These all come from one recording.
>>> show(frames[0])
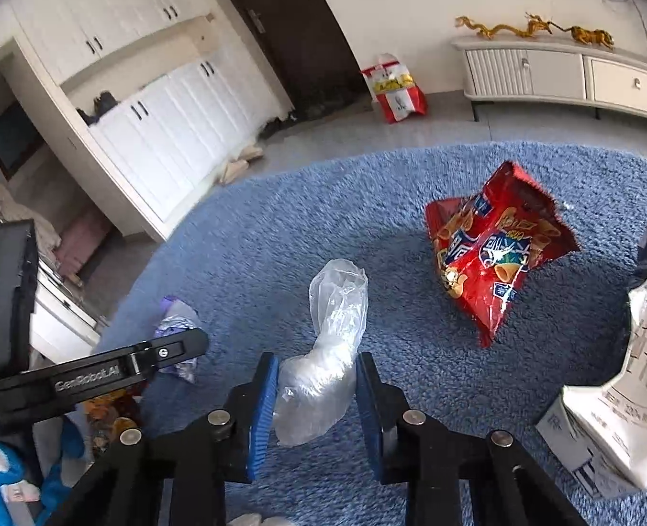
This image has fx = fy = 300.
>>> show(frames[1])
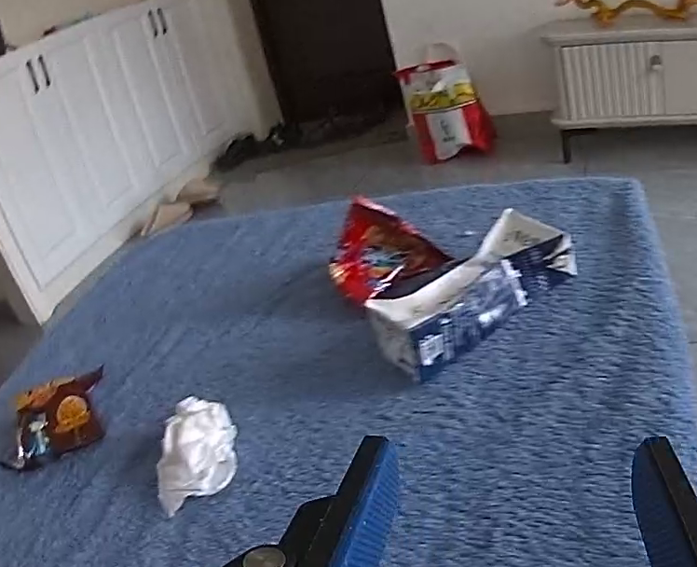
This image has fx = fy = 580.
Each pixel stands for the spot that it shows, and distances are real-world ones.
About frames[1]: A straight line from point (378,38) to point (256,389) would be 2.6 meters long.
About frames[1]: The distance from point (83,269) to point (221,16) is 1.4 meters.
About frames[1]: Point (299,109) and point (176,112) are 0.7 meters apart.
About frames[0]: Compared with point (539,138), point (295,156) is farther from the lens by 0.8 meters.
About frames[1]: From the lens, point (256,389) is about 0.4 meters away.
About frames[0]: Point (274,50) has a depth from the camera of 2.1 meters.
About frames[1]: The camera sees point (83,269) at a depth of 2.2 meters.
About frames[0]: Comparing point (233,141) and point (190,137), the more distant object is point (233,141).
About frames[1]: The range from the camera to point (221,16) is 2.7 meters.
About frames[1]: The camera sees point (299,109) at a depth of 3.0 meters.
